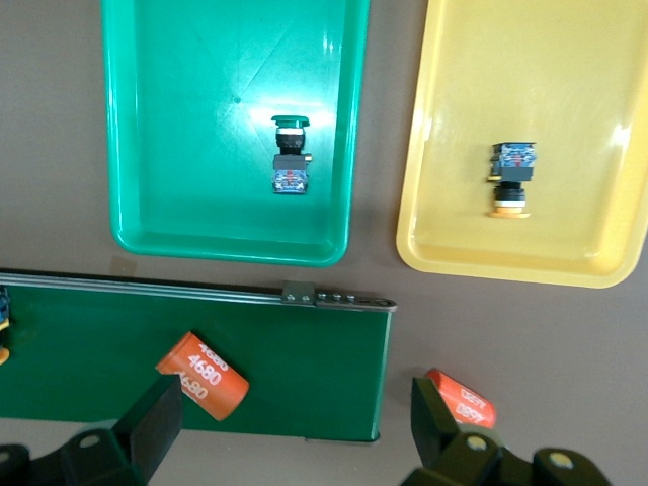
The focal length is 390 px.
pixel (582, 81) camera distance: 40.5 cm
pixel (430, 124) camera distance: 41.4 cm
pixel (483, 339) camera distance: 46.9 cm
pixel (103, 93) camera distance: 40.6 cm
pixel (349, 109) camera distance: 39.3 cm
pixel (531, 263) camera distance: 43.9 cm
